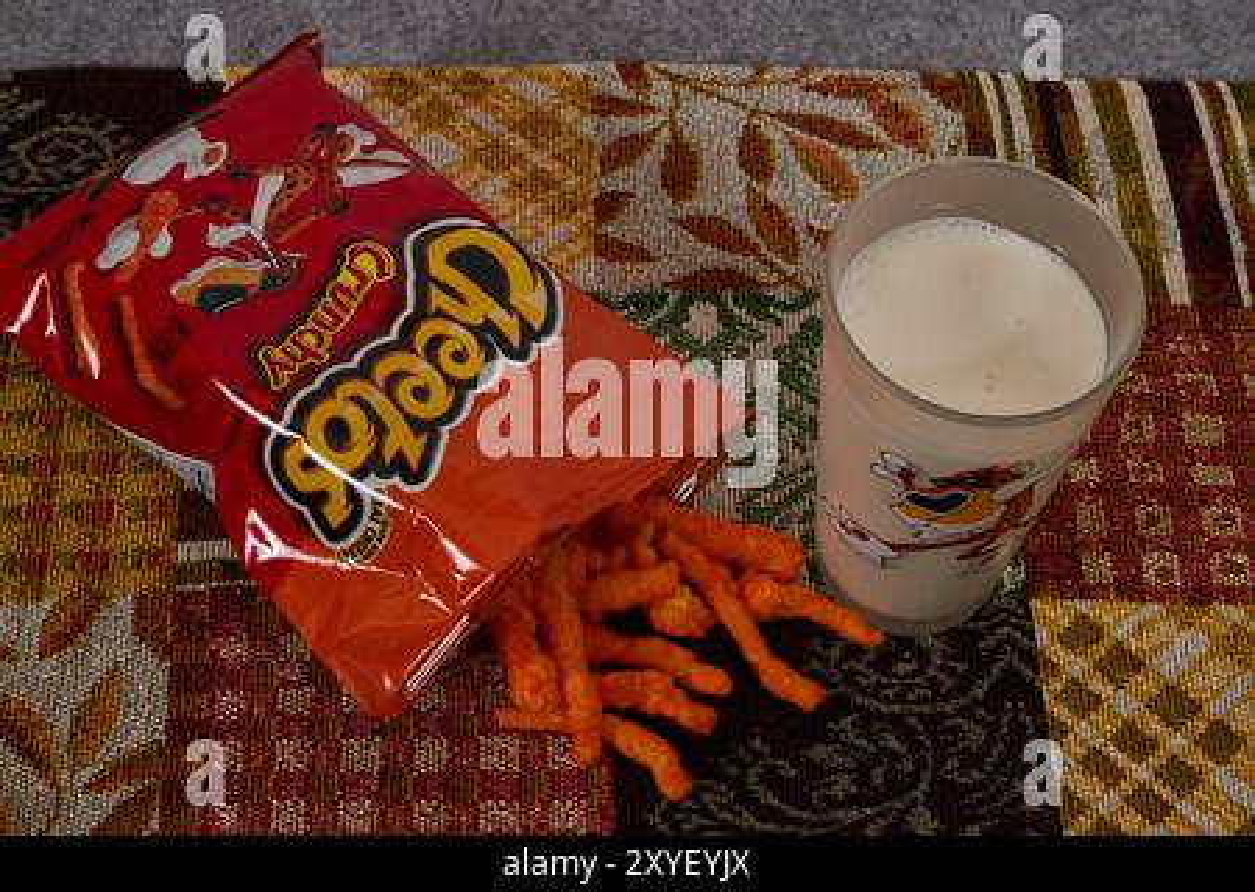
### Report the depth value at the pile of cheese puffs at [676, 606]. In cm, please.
The depth is 62.9 centimeters.

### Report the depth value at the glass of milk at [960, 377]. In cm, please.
The depth is 55.8 centimeters.

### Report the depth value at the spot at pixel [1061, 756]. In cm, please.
The depth is 62.9 centimeters.

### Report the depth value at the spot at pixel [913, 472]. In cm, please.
The depth is 56.5 centimeters.

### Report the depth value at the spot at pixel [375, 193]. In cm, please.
The depth is 63.5 centimeters.

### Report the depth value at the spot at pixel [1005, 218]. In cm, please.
The depth is 58.4 centimeters.

